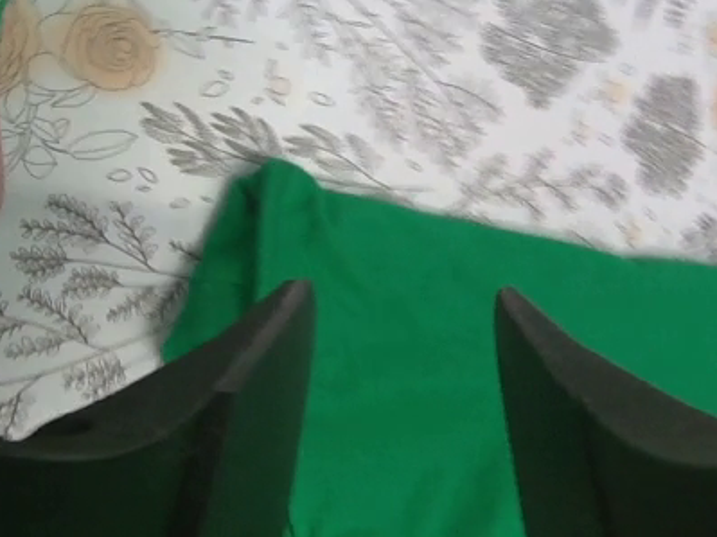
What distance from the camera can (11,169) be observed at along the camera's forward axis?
0.705 ft

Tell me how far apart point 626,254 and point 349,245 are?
15.7 cm

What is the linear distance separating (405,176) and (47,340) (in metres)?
0.14

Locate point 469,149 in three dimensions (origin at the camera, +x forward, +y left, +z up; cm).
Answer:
(28.8, -4.6, 4.9)

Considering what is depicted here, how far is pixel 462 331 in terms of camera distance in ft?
0.96

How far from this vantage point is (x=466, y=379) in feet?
0.98

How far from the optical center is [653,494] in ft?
0.18

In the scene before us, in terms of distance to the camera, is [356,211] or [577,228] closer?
[356,211]

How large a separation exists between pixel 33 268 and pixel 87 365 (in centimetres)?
3.7

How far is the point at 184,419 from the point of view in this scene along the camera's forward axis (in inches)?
3.10

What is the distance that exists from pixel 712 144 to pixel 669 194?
40 mm

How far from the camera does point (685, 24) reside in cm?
33.0

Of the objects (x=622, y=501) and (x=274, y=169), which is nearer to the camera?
(x=622, y=501)

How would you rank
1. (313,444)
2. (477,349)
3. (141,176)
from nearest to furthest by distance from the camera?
1. (141,176)
2. (313,444)
3. (477,349)

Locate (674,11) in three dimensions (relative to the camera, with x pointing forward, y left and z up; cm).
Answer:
(32.5, -15.4, 12.5)

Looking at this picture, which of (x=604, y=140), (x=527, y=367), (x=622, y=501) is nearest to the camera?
(x=622, y=501)

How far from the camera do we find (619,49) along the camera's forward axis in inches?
12.36

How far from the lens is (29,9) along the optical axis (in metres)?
0.21

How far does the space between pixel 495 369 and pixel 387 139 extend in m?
0.11

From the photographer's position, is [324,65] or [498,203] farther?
[498,203]

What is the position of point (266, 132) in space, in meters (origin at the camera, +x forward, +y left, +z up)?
(0.247, 0.032, 0.048)

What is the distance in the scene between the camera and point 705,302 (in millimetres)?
371

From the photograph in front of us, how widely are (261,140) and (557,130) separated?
0.14m
